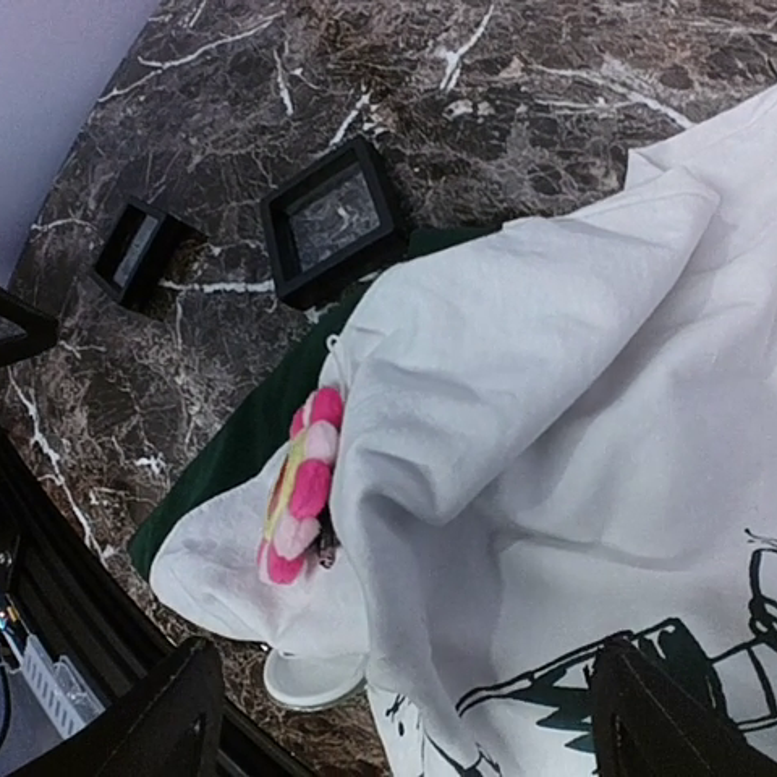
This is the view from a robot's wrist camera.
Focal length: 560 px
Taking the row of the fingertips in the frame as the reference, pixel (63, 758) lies below it.
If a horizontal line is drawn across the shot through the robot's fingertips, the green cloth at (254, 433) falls above it.
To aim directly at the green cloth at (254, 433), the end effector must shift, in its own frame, down.
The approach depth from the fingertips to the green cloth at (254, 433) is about 151 mm.
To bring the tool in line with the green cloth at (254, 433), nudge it left.
